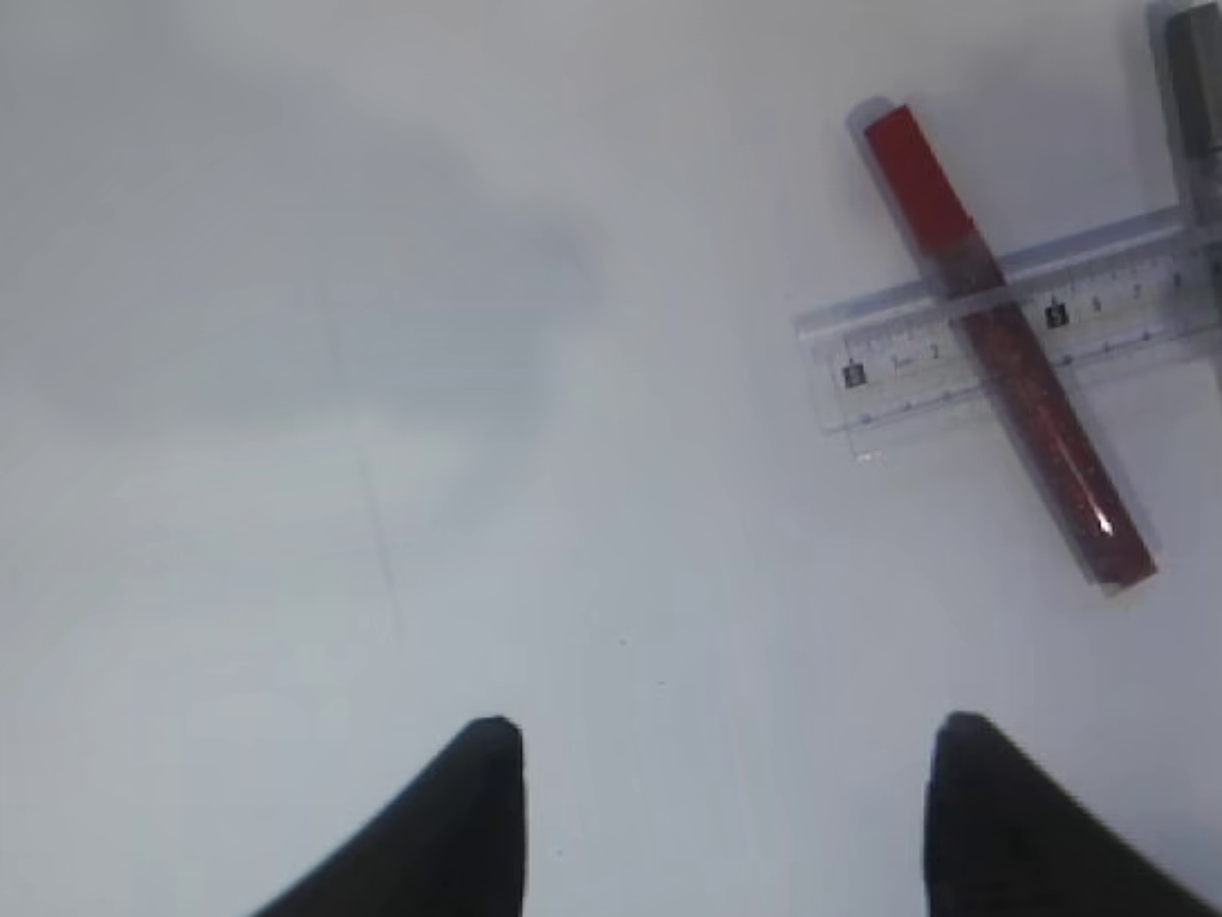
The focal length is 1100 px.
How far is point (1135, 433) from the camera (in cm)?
27.6
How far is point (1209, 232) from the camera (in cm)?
26.3
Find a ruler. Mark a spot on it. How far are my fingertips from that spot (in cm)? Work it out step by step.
Where the fingertips would meet: pixel (727, 791), depth ≈ 12.0 cm
Ruler: pixel (1117, 297), depth ≈ 26.9 cm
Forward = object depth - fingertip depth = 26.9 - 12.0 = 14.9 cm
Right of the fingertips ≈ 9.7 cm
Down from the fingertips ≈ -8.1 cm
Straight-line distance = √(forward² + right² + down²) = √(14.9² + 9.7² + (-8.1)²) = 19.5 cm
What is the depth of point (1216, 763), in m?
0.292
